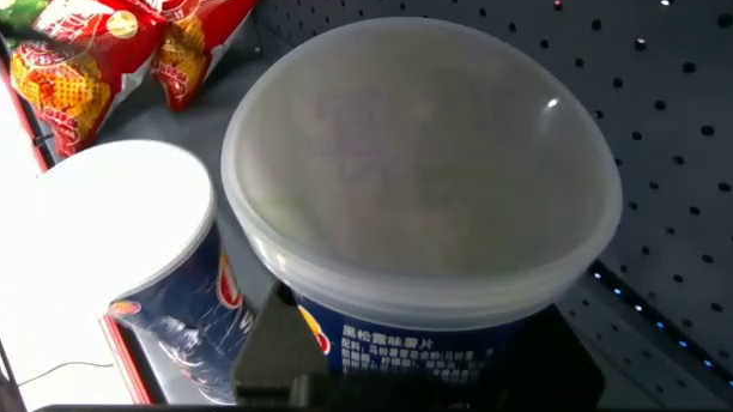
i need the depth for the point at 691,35 18.5 centimeters
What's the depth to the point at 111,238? 13.0 centimeters
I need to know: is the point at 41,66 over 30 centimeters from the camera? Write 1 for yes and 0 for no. 1
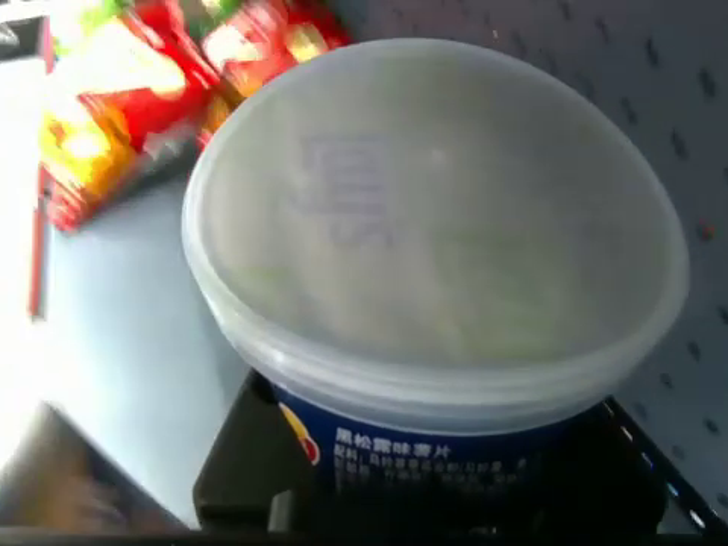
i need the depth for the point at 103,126 41.2 centimeters
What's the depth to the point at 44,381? 32.1 centimeters
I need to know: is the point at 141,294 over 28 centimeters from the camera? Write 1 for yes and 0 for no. 1
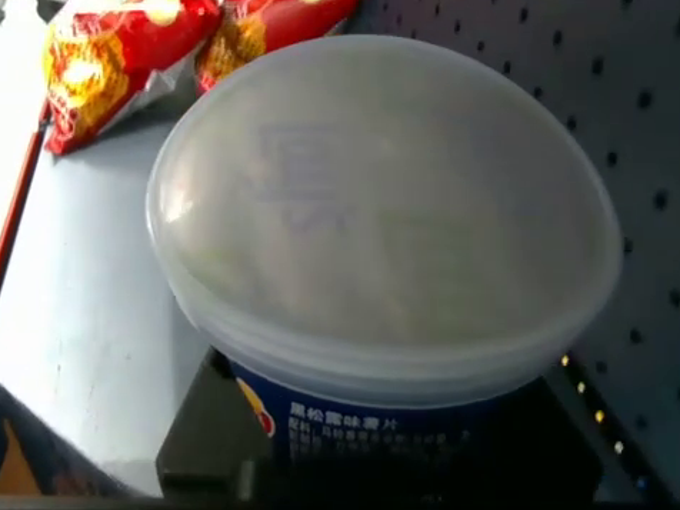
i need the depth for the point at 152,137 41.5 centimeters
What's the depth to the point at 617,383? 19.3 centimeters
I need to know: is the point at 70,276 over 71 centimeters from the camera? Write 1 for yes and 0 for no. 0
